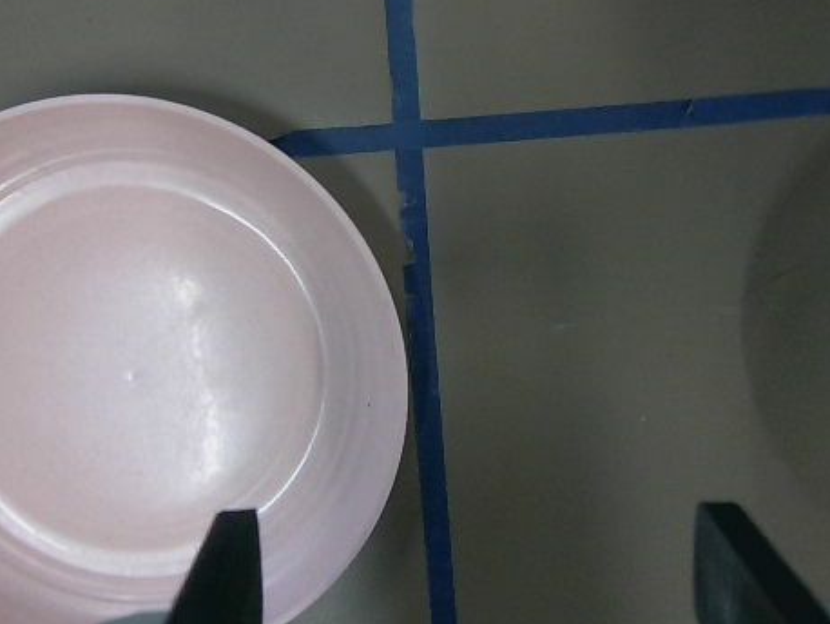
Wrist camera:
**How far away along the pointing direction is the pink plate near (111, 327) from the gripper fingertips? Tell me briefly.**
About 14.9 cm.

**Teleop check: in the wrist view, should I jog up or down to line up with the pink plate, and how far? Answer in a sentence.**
It's 0.7 cm up.

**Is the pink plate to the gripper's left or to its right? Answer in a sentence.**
The answer is left.

